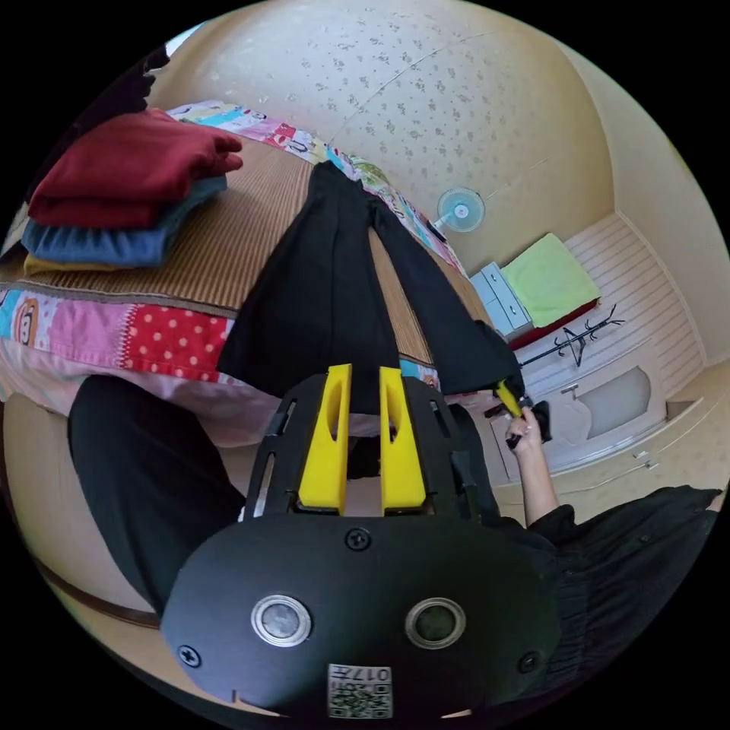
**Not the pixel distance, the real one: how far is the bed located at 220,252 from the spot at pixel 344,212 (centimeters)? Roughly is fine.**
40 centimeters

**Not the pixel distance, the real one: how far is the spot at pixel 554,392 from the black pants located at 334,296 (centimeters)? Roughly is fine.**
262 centimeters

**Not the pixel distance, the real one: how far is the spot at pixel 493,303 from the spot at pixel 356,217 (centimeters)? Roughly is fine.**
214 centimeters

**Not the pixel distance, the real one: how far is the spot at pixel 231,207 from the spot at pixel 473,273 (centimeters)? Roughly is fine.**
268 centimeters

